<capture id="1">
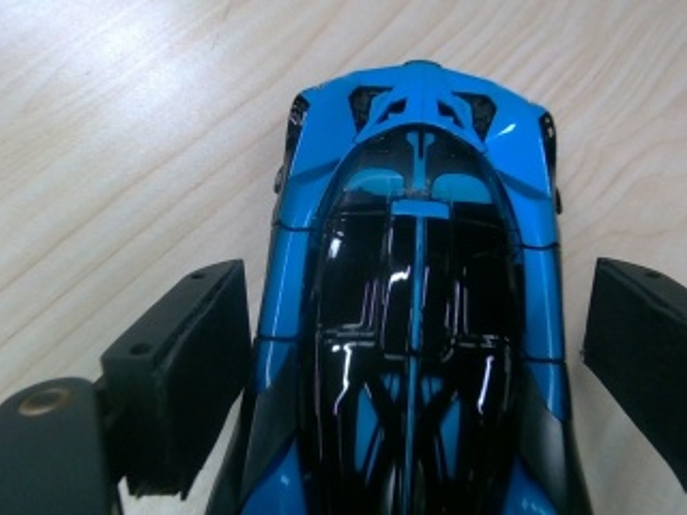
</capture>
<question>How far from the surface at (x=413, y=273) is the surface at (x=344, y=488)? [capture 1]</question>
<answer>0.035 m</answer>
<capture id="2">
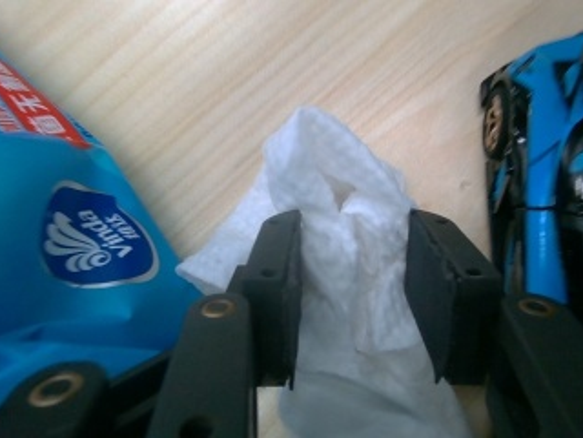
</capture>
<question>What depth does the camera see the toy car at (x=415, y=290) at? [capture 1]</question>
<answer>0.076 m</answer>
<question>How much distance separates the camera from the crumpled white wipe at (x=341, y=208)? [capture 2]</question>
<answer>0.096 m</answer>
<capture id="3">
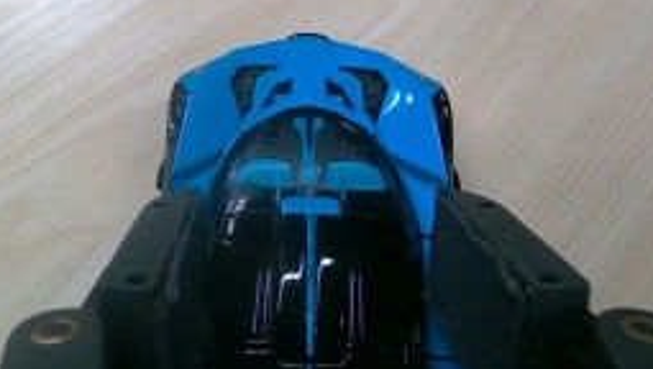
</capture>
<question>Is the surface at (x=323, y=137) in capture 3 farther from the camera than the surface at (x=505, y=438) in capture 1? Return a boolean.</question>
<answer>True</answer>
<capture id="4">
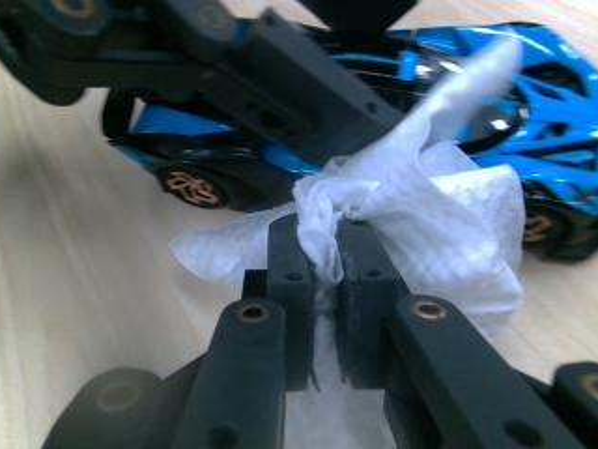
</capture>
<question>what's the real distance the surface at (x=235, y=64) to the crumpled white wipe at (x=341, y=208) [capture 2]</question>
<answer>0.086 m</answer>
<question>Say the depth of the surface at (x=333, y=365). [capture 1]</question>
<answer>0.075 m</answer>
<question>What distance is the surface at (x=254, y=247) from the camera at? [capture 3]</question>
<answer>0.090 m</answer>
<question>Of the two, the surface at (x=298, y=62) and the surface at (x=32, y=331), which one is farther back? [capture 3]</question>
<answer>The surface at (x=298, y=62)</answer>
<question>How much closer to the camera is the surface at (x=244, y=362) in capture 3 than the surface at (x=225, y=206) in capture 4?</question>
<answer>0.049 m</answer>
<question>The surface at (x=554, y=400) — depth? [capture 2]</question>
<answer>0.045 m</answer>
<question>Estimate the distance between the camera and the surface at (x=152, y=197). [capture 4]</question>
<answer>0.141 m</answer>
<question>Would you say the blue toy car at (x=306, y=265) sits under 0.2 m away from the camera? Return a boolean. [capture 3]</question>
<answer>True</answer>
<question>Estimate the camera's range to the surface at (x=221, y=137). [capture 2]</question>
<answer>0.144 m</answer>
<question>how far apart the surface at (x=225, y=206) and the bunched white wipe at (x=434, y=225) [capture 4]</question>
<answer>0.071 m</answer>
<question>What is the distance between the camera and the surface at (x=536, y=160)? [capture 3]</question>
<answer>0.159 m</answer>
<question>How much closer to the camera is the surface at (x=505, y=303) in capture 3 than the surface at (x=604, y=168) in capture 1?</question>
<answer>0.061 m</answer>
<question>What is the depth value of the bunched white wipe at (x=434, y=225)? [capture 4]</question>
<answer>0.082 m</answer>
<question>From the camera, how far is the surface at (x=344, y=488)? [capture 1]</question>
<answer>0.070 m</answer>
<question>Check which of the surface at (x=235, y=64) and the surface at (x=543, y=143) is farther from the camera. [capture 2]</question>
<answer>The surface at (x=235, y=64)</answer>
